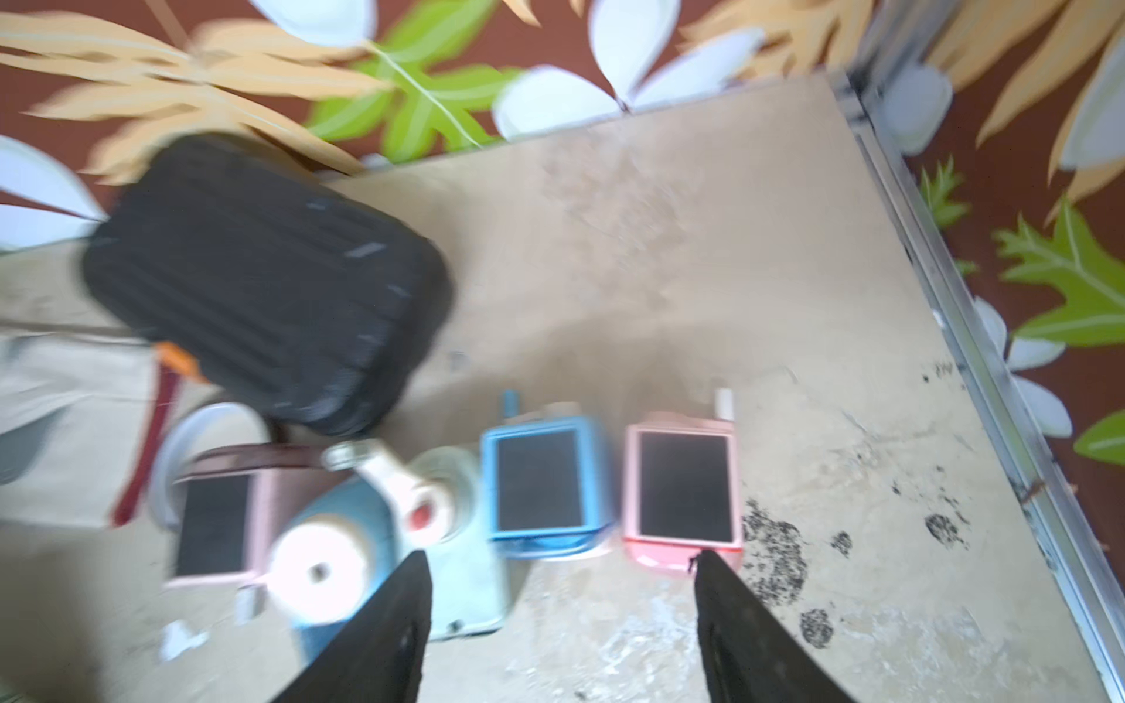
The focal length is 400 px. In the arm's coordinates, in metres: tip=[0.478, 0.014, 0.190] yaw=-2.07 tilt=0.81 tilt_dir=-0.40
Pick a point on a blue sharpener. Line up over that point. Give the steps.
Blue sharpener: pixel (548, 487)
Where the gripper would land: (580, 542)
Offset right in the picture ≈ -0.015 m
Offset up in the picture ≈ 0.021 m
Picture right, in the arm's axes = (cos(yaw), sin(yaw)) = (cos(-2.07), sin(-2.07)) = (-0.479, -0.878)
Picture up, in the arm's axes = (-sin(yaw), cos(yaw)) = (0.878, -0.479)
Move = offset right × picture right + offset up × picture up = -0.015 × (-0.479, -0.878) + 0.021 × (0.878, -0.479) = (0.026, 0.003) m
Goal = tip + move = (0.478, 0.014) + (0.026, 0.003) = (0.504, 0.017) m
Length of the move = √(0.026² + 0.003²) = 0.026 m
Lined up before the move (within 0.02 m)? 0.026 ≥ 0.02, so no
